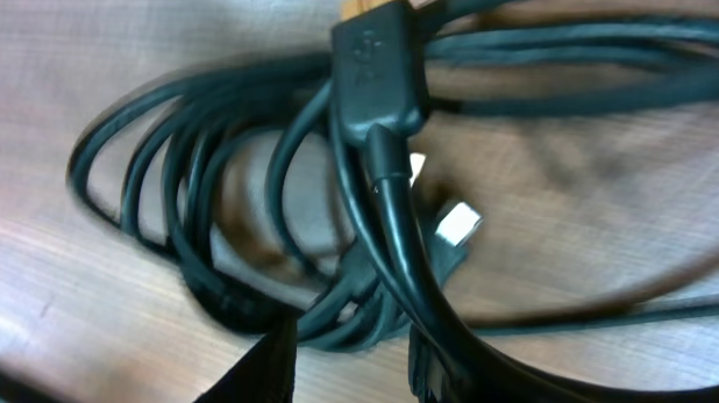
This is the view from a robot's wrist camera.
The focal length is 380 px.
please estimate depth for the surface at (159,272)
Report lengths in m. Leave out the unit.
0.207
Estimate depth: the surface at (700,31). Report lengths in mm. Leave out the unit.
82
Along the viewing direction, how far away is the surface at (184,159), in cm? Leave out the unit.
14.9
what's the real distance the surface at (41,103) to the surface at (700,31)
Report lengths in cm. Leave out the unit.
24.9
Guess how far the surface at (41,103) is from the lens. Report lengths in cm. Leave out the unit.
18.0
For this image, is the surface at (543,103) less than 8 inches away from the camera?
yes
